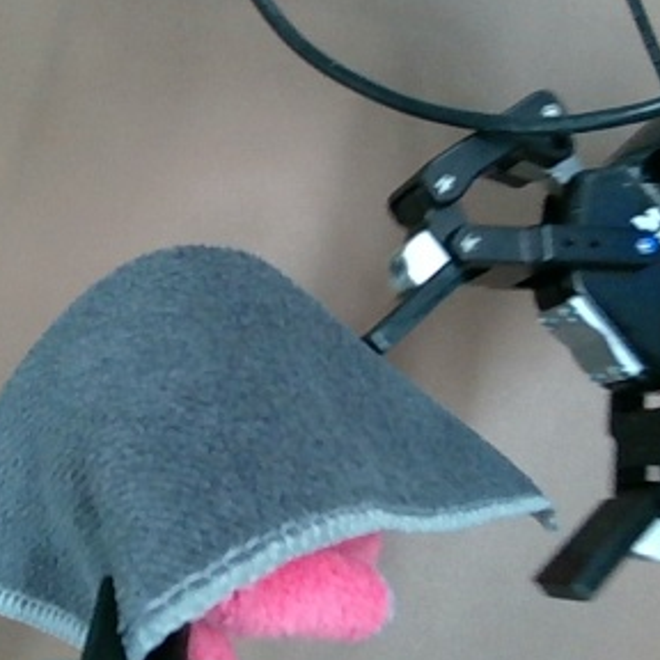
**Question:** Does a 16 cm opening suffice to grasp the towel across its width?
[1] Yes
[2] No
**Answer:** [1] Yes

**Question:** Find the distance between the towel and the camera.
[1] 16.1 cm
[2] 30.7 cm
**Answer:** [1] 16.1 cm

